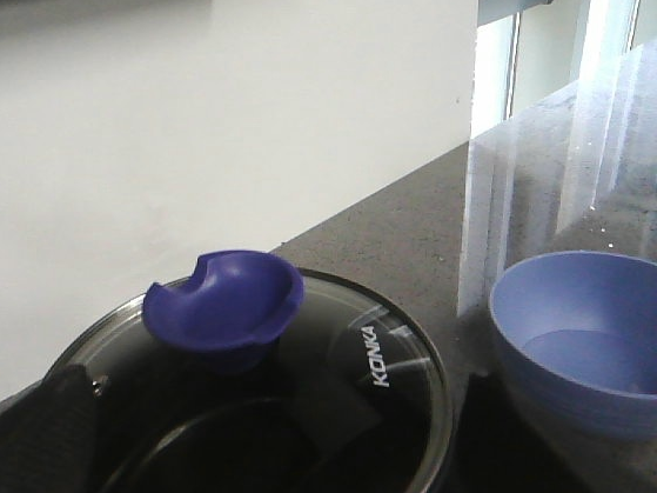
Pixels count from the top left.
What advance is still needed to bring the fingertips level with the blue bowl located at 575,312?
11.9 inches
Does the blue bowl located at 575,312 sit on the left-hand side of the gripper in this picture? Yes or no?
no
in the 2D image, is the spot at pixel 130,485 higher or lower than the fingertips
lower
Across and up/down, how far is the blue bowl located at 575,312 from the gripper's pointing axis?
9.1 inches to the right, 5.3 inches down
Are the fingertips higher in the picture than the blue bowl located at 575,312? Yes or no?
no
